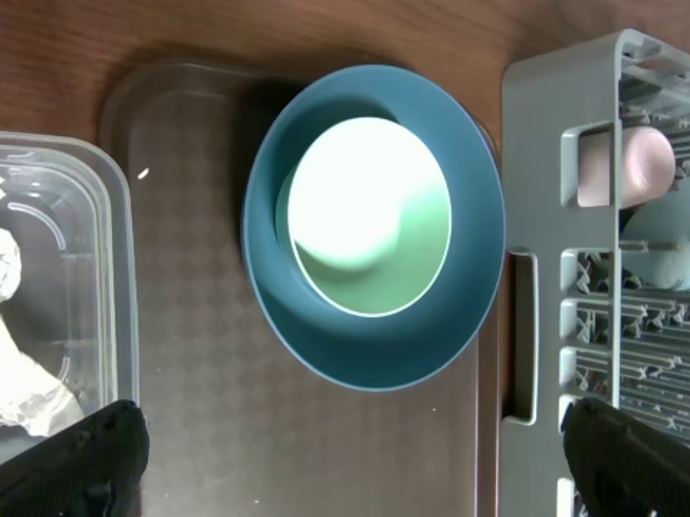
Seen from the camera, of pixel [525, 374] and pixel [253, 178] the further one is pixel [525, 374].
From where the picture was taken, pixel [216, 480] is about 28.5 centimeters away.
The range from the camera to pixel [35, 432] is 20.8 centimeters.
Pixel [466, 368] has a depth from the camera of 39.7 centimeters.
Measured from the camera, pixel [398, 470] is 36.1 centimeters away.
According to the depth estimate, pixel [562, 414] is 38.0 centimeters from the camera.
